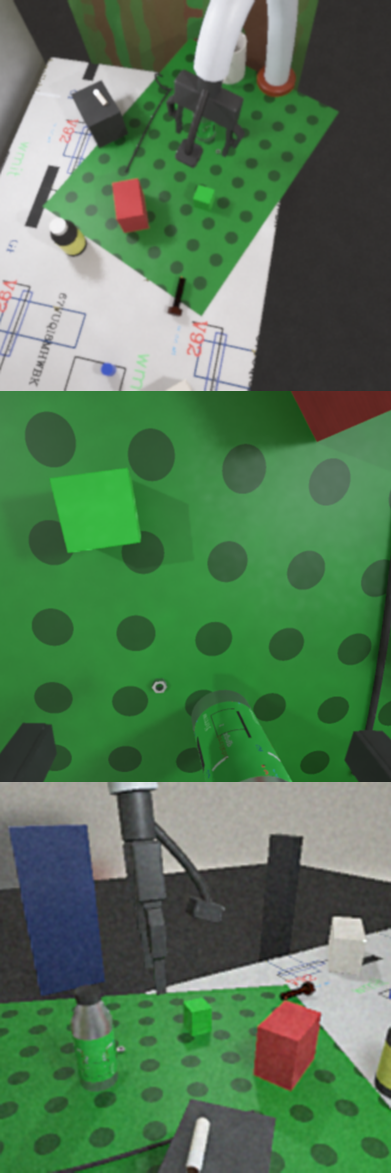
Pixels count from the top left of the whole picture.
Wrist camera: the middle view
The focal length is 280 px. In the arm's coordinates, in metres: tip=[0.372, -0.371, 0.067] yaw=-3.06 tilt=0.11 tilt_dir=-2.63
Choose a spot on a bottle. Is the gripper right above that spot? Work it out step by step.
Bottle: pixel (243, 766)
Where the gripper would land: (170, 618)
Error right in the image ≈ 0.036 m
Error up in the image ≈ -0.062 m
Image right, in the arm's axes = (cos(yaw), sin(yaw)) = (cos(-3.06), sin(-3.06)) = (-0.997, -0.082)
Image up, in the arm's axes = (-sin(yaw), cos(yaw)) = (0.082, -0.997)
Move = error right · image right + error up · image up = 0.036 · (-0.997, -0.082) + (-0.062) · (0.082, -0.997) = (-0.041, 0.059) m
New position = tip + move = (0.372, -0.371) + (-0.041, 0.059) = (0.331, -0.312) m
Distance to move = √((-0.041)² + 0.059²) = 0.072 m
Lined up (within 0.02 m)? 0.072 ≥ 0.02, so no
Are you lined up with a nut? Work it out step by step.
Nut: pixel (160, 688)
Where the gripper would land: (170, 618)
Error right in the image ≈ -0.007 m
Error up in the image ≈ -0.057 m
Image right, in the arm's axes = (cos(yaw), sin(yaw)) = (cos(-3.06), sin(-3.06)) = (-0.997, -0.082)
Image up, in the arm's axes = (-sin(yaw), cos(yaw)) = (0.082, -0.997)
Move = error right · image right + error up · image up = -0.007 · (-0.997, -0.082) + (-0.057) · (0.082, -0.997) = (0.002, 0.057) m
New position = tip + move = (0.372, -0.371) + (0.002, 0.057) = (0.374, -0.314) m
Distance to move = √(0.002² + 0.057²) = 0.057 m
Lined up (within 0.02 m)? 0.057 ≥ 0.02, so no
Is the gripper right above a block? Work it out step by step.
Block: pixel (96, 509)
Where the gripper would land: (170, 618)
Error right in the image ≈ -0.039 m
Error up in the image ≈ 0.071 m
Image right, in the arm's axes = (cos(yaw), sin(yaw)) = (cos(-3.06), sin(-3.06)) = (-0.997, -0.082)
Image up, in the arm's axes = (-sin(yaw), cos(yaw)) = (0.082, -0.997)
Move = error right · image right + error up · image up = -0.039 · (-0.997, -0.082) + 0.071 · (0.082, -0.997) = (0.045, -0.068) m
New position = tip + move = (0.372, -0.371) + (0.045, -0.068) = (0.417, -0.439) m
Distance to move = √(0.045² + (-0.068)²) = 0.082 m
Lined up (within 0.02 m)? 0.082 ≥ 0.02, so no
